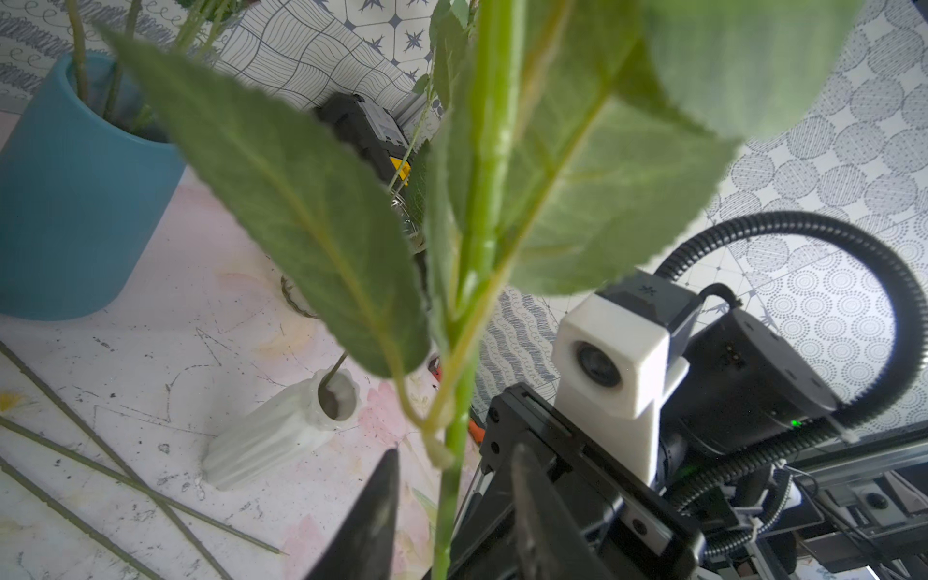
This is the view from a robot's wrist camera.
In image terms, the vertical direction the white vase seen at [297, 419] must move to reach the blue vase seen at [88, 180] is up.
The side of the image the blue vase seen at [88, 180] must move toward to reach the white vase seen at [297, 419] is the right.
